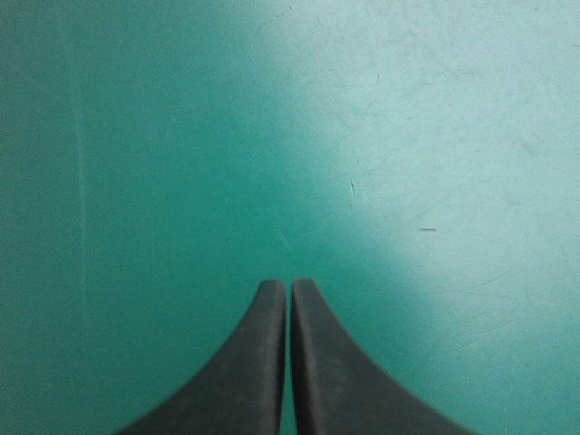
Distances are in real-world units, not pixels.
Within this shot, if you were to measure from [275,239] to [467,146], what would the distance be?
0.126 m

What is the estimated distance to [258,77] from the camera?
11.53 inches

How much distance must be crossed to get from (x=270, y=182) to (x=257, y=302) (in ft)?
0.608

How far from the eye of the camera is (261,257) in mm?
279

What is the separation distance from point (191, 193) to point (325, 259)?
9.8cm

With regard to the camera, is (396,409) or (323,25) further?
(323,25)

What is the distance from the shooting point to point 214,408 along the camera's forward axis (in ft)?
0.208

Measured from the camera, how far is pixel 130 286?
0.970 feet

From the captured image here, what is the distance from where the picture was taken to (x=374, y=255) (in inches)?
10.46

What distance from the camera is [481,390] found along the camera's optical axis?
246 millimetres

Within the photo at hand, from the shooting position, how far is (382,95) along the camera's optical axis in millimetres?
275

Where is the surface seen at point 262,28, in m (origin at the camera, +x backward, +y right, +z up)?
(-0.296, -0.016, 0.110)

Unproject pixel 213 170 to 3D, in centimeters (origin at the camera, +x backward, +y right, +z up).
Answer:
(-29.2, -4.8, 1.6)

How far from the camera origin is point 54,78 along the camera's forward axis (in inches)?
12.80

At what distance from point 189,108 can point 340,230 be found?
12.9cm

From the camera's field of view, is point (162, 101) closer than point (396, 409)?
No

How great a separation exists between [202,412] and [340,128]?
23.2cm

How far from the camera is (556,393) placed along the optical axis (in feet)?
0.783

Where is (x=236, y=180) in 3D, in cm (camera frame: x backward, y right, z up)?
(-28.8, -3.2, 0.9)

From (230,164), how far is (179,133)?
4.2 centimetres
